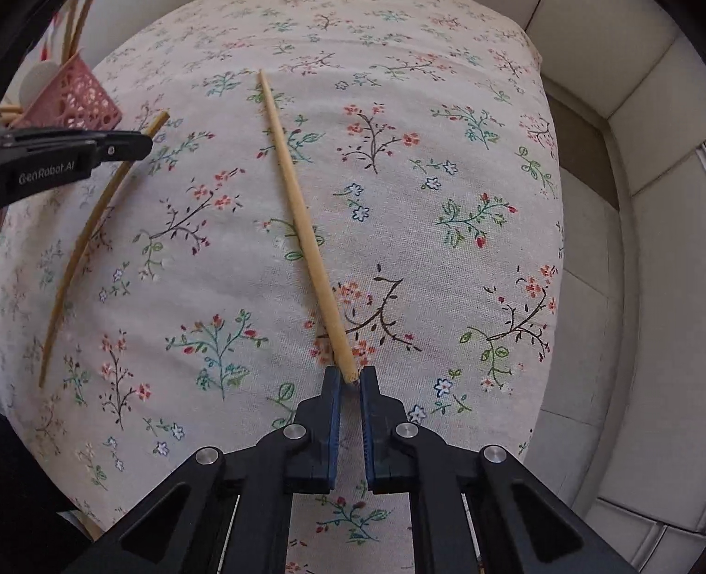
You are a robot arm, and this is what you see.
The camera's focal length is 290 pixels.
### Checking: how far is point (544, 219) from my camera right now in centimetres?
14.9 cm

### Depth estimate for point (447, 320), please. Measure in centimetres.
13.4 cm

### Along the viewing direction, how far away is point (218, 282) in centimetres?
13.6 cm

